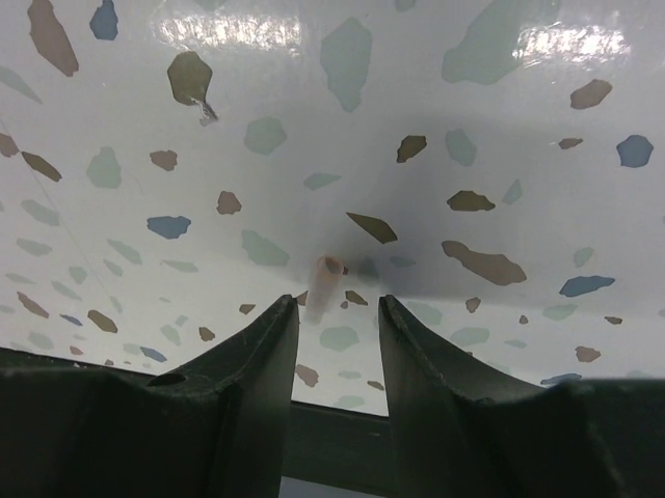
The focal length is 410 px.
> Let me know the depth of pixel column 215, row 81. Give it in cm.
~11.1 centimeters
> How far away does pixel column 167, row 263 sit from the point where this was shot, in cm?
~16.9 centimeters
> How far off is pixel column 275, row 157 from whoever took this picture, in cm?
~12.4 centimeters
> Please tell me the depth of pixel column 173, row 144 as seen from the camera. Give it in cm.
~12.8 centimeters
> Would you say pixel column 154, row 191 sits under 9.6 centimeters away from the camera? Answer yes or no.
no
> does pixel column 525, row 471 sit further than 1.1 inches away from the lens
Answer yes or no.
yes
